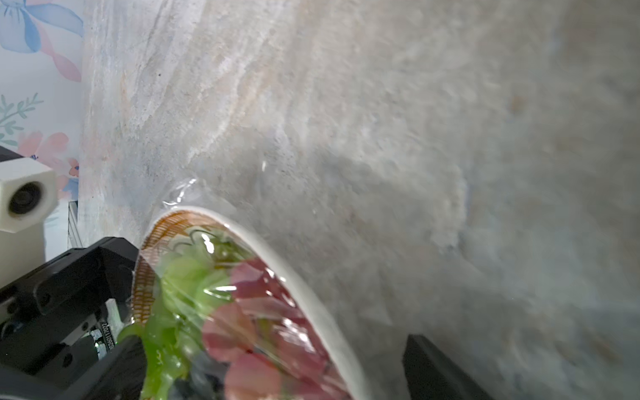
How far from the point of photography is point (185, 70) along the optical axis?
188mm

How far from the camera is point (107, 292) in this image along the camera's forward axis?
208 millimetres

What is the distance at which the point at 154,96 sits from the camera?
0.738 ft

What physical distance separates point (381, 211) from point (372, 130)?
0.095 feet

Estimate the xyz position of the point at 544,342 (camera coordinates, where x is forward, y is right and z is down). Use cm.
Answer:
(8.8, 6.0, 3.6)

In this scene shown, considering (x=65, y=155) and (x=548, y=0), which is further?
(x=65, y=155)

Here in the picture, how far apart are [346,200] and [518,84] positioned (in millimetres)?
63

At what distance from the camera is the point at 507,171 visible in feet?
0.290

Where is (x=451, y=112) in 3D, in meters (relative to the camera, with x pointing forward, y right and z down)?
(0.096, 0.040, -0.026)

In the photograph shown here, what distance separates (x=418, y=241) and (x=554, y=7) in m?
0.069

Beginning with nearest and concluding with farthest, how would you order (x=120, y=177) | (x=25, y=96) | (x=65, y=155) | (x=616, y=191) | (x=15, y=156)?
(x=616, y=191), (x=15, y=156), (x=120, y=177), (x=25, y=96), (x=65, y=155)

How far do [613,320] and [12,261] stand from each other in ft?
0.878

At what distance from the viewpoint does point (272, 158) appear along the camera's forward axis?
0.145m

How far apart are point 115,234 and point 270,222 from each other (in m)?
0.295

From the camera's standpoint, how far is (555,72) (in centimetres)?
8.2

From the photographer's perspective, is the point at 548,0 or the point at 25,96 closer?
the point at 548,0

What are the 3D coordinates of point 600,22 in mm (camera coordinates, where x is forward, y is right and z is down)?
(77, 66, -40)

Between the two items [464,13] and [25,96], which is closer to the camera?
[464,13]

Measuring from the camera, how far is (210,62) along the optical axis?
170mm

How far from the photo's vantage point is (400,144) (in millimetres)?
106

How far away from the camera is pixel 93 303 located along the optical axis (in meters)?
0.200

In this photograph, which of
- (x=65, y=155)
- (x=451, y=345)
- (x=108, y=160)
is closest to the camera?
(x=451, y=345)

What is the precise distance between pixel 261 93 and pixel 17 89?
518 mm
